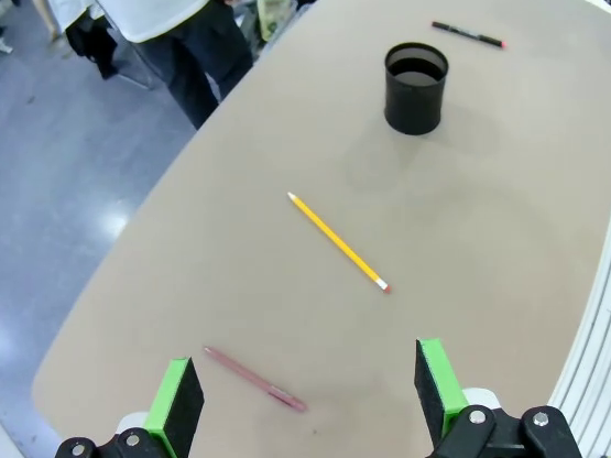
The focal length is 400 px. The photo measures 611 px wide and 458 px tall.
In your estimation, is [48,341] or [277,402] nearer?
[277,402]

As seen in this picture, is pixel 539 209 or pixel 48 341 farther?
pixel 48 341

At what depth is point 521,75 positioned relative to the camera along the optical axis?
55.3 cm

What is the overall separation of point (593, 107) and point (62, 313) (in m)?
2.056

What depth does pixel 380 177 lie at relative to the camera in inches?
20.39

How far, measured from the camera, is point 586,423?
450mm

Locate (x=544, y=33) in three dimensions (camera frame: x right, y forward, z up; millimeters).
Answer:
(441, 585, 368)

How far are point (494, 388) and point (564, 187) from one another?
28.7 centimetres

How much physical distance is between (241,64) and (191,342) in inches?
38.38

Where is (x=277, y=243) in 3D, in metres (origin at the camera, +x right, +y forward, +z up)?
(-0.035, 0.505, -0.019)

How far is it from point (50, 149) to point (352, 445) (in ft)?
8.102

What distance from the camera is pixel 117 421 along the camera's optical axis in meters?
0.443

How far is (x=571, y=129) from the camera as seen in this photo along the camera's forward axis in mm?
501

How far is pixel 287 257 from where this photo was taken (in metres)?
0.495

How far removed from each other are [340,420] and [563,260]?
1.105 feet

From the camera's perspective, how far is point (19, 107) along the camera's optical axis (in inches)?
94.16

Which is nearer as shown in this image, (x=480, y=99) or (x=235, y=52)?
(x=480, y=99)

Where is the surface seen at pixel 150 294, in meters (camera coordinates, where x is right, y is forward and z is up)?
(-0.210, 0.507, -0.087)

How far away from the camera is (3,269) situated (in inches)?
71.12

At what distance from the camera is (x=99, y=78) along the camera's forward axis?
2248 mm

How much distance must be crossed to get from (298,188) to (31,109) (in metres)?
2.795

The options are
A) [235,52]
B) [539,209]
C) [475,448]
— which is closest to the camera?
[475,448]

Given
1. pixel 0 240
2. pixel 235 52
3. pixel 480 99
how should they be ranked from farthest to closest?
pixel 0 240
pixel 235 52
pixel 480 99
